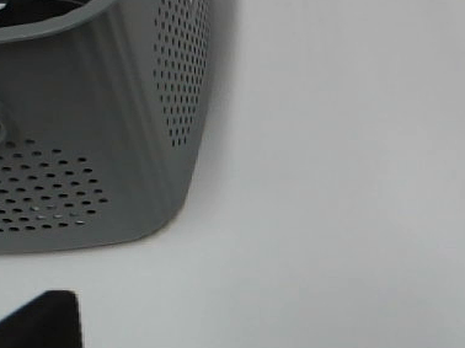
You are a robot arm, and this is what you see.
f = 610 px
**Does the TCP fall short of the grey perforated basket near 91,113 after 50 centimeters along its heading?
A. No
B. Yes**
A.

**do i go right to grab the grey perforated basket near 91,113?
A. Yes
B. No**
B.

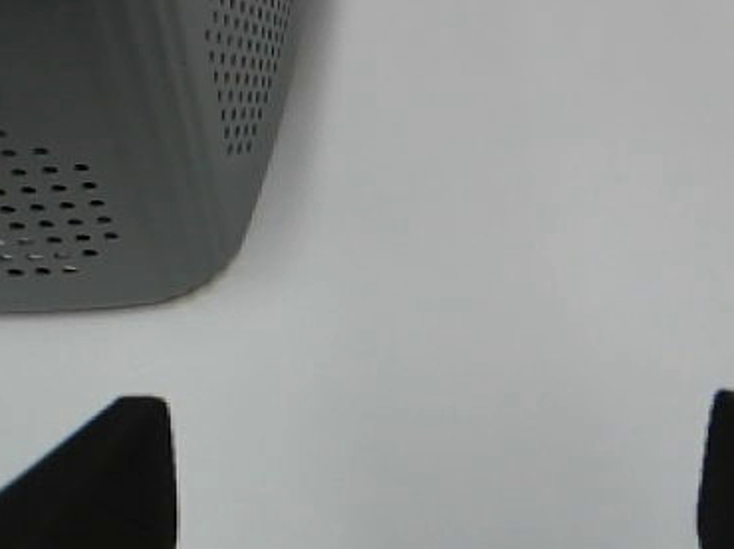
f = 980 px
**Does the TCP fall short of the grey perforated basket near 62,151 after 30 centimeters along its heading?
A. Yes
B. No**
B.

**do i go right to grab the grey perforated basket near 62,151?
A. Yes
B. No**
B.

